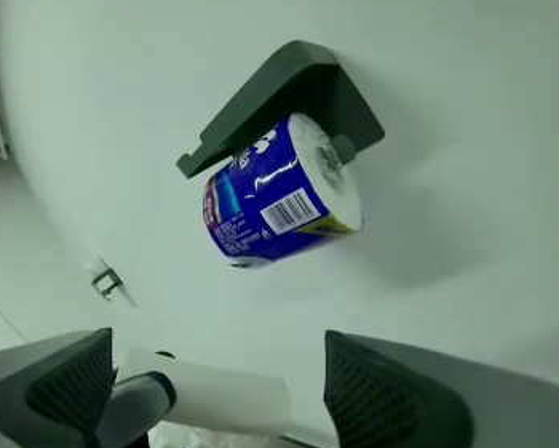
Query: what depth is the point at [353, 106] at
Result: 21.6 centimeters.
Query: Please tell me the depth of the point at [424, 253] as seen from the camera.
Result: 26.2 centimeters.
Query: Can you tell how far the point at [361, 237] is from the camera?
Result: 29.0 centimeters.
